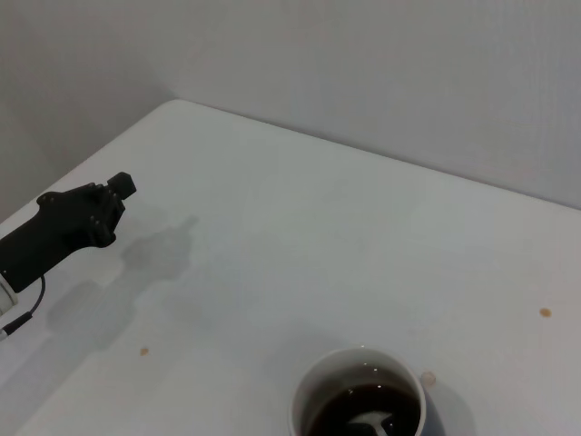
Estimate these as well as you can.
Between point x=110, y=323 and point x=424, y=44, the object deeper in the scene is point x=110, y=323.
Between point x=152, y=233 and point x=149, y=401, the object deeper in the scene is point x=152, y=233.
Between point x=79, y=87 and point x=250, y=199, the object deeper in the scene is point x=79, y=87.
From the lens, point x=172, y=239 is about 60 cm away.
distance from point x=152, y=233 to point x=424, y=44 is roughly 35 cm
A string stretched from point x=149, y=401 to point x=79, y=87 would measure 69 cm.
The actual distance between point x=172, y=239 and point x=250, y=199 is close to 10 cm.
